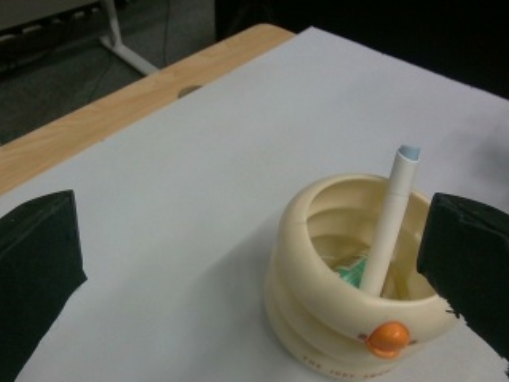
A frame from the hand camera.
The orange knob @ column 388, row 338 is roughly 1.8 cm across.
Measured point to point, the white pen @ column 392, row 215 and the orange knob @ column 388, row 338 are 5.6 cm apart.
